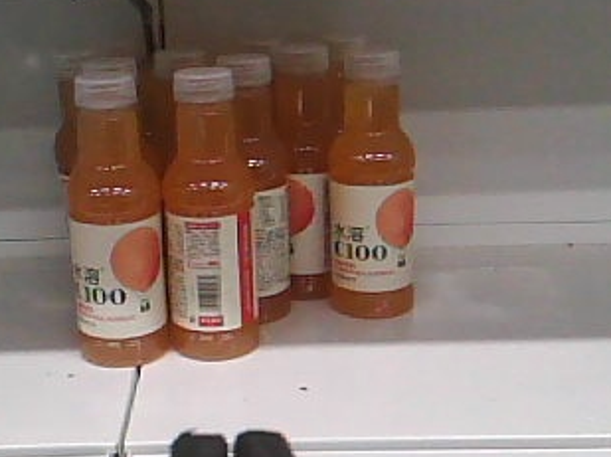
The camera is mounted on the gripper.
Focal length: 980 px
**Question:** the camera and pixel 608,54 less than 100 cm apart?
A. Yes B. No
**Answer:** A.

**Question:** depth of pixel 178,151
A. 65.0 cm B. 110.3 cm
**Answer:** A.

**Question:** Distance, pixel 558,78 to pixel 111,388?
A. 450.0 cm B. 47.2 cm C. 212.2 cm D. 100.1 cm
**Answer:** B.

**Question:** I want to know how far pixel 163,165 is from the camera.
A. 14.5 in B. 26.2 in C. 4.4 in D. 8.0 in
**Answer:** B.

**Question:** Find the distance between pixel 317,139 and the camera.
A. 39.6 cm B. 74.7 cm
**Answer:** B.

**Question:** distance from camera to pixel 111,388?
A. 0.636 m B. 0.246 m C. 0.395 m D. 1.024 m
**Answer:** A.

